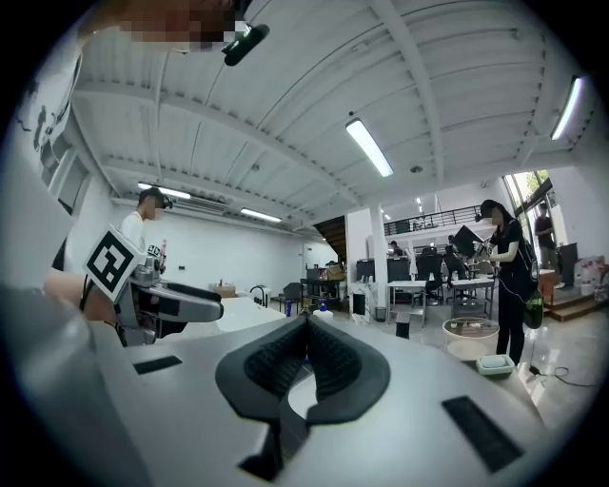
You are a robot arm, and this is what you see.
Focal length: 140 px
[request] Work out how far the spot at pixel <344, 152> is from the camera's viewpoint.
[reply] The depth is 2.20 m.
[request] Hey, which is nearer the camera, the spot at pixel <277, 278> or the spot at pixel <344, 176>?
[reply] The spot at pixel <344, 176> is the nearer one.
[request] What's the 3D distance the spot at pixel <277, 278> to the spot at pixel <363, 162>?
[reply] About 4.94 m apart.
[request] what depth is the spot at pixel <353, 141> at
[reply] Maybe 1.94 m.
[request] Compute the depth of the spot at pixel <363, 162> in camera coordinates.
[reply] It's about 2.40 m away.
